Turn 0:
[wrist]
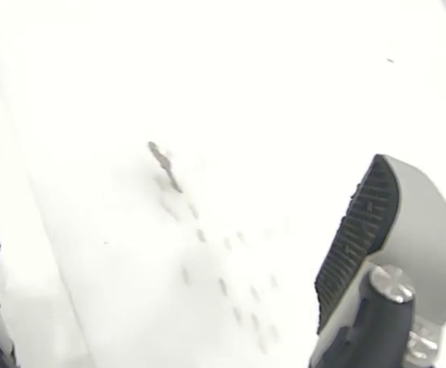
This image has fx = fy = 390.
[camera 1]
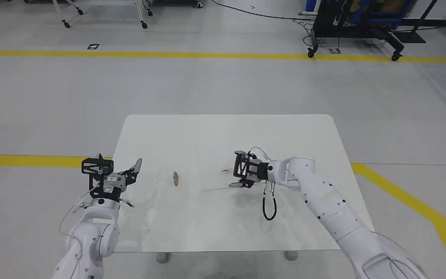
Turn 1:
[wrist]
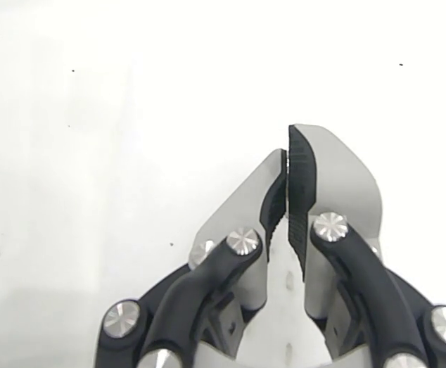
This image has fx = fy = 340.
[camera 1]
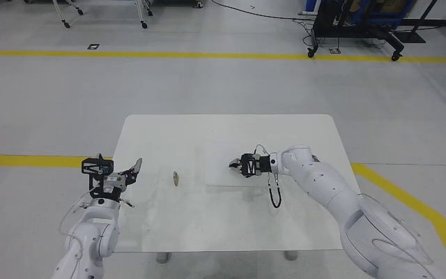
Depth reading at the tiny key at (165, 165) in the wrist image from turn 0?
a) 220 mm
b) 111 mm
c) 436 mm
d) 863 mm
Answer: a) 220 mm
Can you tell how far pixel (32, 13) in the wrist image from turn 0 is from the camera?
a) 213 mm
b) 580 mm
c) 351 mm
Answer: a) 213 mm
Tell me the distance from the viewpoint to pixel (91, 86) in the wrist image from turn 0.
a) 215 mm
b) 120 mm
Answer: a) 215 mm
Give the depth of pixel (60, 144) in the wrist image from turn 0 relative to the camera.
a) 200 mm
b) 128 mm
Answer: a) 200 mm
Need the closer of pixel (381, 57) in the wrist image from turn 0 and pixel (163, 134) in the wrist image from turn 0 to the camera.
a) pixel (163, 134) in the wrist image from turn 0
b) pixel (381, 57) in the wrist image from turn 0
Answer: a) pixel (163, 134) in the wrist image from turn 0
